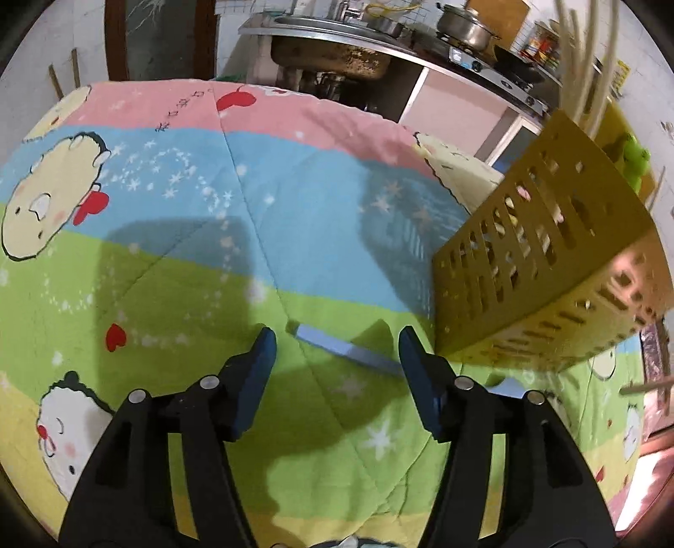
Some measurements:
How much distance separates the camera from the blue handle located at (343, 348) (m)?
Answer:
~0.123 m.
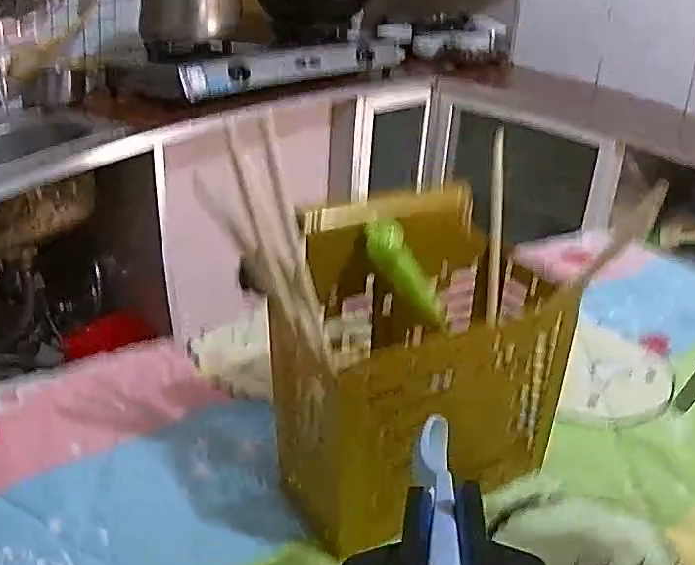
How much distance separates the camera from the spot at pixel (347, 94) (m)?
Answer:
~1.428 m.
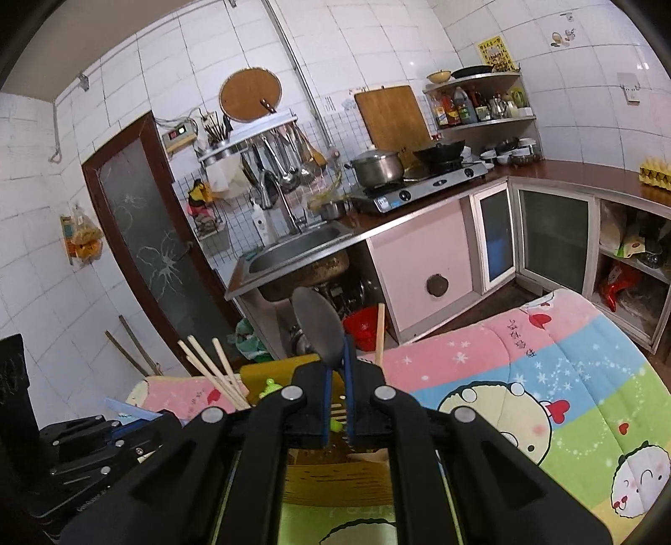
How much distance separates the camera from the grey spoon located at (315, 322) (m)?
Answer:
~0.110 m.
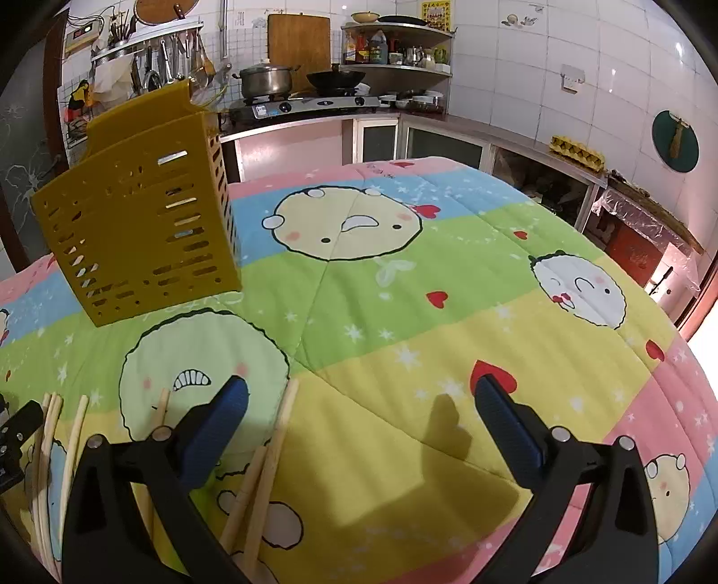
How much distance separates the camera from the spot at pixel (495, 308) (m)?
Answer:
~0.169 m.
